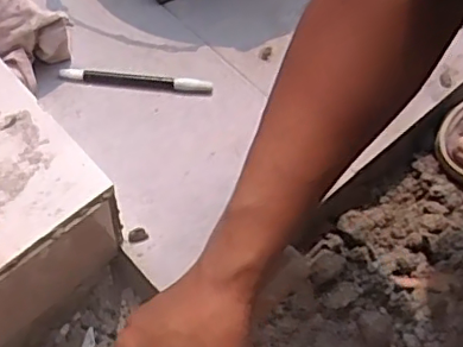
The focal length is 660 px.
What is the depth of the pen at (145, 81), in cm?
63.2
